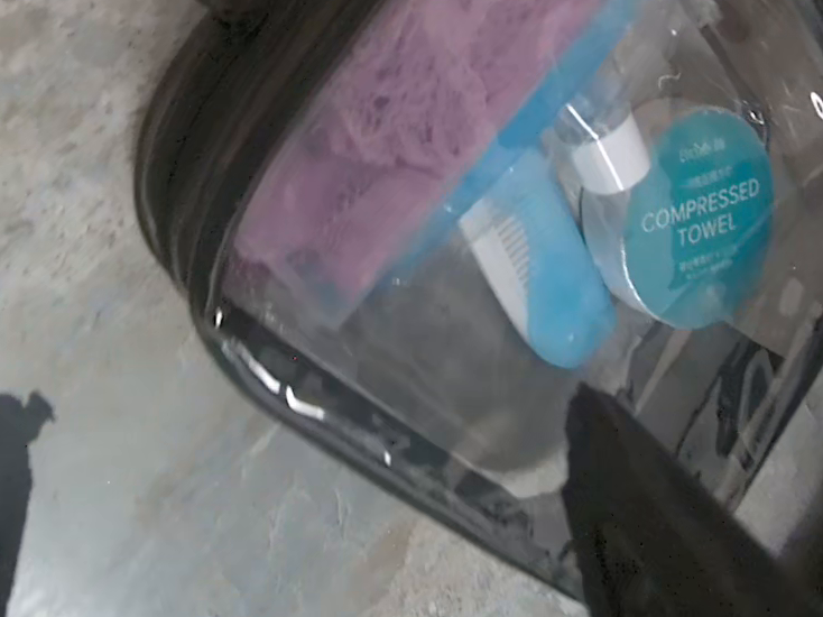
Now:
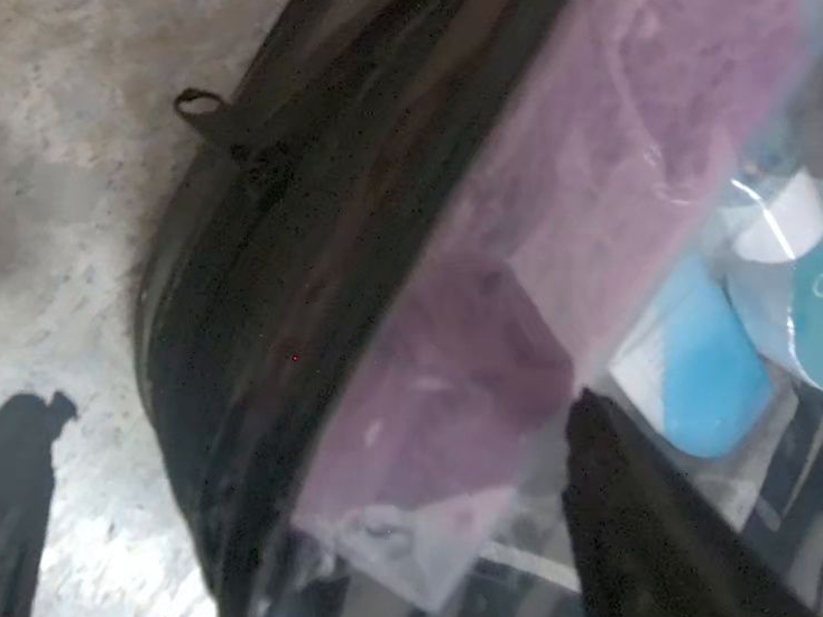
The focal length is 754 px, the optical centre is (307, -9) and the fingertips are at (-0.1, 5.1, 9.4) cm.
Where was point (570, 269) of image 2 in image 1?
[435, 104]
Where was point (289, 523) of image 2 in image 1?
[232, 241]
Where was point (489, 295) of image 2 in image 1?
[381, 112]
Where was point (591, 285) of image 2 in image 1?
[450, 118]
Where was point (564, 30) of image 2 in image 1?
out of view
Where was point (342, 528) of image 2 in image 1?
[271, 258]
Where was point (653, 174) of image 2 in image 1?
[494, 50]
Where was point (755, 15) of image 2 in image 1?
out of view
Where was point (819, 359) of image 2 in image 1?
[647, 285]
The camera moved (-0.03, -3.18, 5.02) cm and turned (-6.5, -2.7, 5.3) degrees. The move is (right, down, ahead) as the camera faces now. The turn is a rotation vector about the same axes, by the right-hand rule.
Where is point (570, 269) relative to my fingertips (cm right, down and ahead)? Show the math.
Same point in image 1: (435, 104)
Lens distortion: small
With the camera's turn undone = (435, 104) rotated by (6.5, 2.7, -5.3) degrees = (476, 4)
Disparity in y = 4 - 269 = -265 px
Pixels from centre = 4 - (-9) = 13 px
Depth = (focal length * move down - pixels from centre * move ahead) / disparity = (754 * (-3.18) - 13 * 5.02) / (-265) = (-2397.72 - 65.26) / (-265) = -2462.98 / (-265) = 9.3 cm
Right of the camera ≈ 3.3 cm
Down from the camera ≈ 3.2 cm
Offset = (right, down, depth) - fingertips = (3.3, 3.2, 9.3) - (-0.1, 5.1, 9.4) = (3.4, -1.9, -0.1) cm
If I closed now, would that point be between the fingertips? maybe
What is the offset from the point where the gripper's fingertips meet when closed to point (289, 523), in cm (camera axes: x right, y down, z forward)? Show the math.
Same point in image 1: (232, 241)
Lens distortion: small
With the camera's turn undone = (232, 241) rotated by (6.5, 2.7, -5.3) degrees = (288, 153)
Disparity in y = 153 - 523 = -370 px
Pixels from centre = 153 - (-9) = 162 px
Depth = (focal length * move down - pixels from centre * move ahead) / disparity = (754 * (-3.18) - 162 * 5.02) / (-370) = (-2397.72 - 813.24) / (-370) = -3210.96 / (-370) = 8.7 cm
Right of the camera ≈ -0.2 cm
Down from the camera ≈ 5.7 cm
Offset = (right, down, depth) - fingertips = (-0.2, 5.7, 8.7) - (-0.1, 5.1, 9.4) = (-0.1, 0.6, -0.7) cm
If I closed now, would that point be between the fingertips? yes
